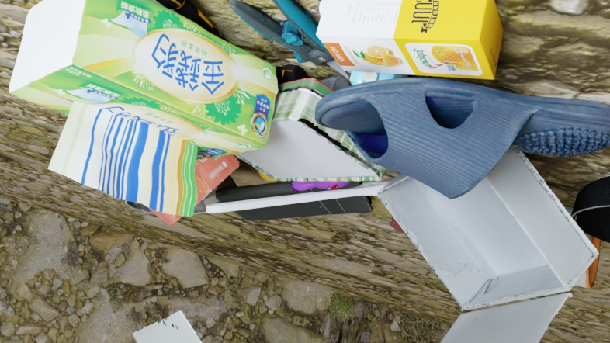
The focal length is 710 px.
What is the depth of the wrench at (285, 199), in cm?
91.6
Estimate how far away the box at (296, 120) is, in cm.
69.5
